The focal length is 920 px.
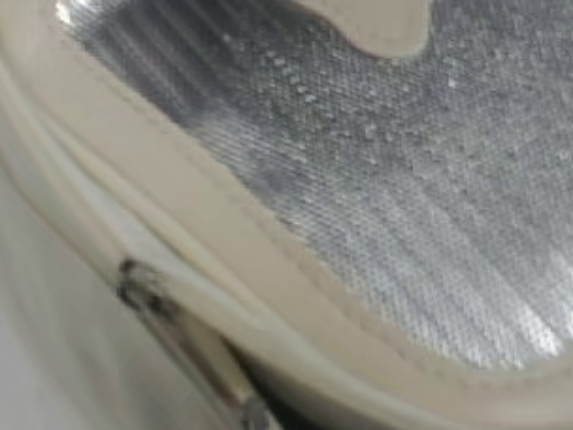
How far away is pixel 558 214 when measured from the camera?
15.7 centimetres

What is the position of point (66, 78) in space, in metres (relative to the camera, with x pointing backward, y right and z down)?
(-0.168, -0.040, -0.025)

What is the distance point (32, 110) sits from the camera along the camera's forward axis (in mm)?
162

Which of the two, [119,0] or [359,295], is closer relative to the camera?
[359,295]

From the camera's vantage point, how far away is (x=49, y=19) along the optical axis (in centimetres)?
17.7

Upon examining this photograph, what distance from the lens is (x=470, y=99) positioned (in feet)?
0.555

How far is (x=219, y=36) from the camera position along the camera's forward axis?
0.176 meters

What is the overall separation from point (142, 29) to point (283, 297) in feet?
0.209

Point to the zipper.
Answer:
(202, 366)

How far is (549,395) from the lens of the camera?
5.50 inches

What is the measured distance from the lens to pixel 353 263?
5.90 inches

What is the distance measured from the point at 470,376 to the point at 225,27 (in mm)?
81

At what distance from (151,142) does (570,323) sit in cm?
7.5

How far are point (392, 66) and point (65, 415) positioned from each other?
0.167 meters

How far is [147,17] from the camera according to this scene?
179 millimetres

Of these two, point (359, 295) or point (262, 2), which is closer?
point (359, 295)

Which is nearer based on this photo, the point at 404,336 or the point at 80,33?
the point at 404,336

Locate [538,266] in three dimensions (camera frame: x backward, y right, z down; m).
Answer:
(-0.152, 0.040, 0.008)
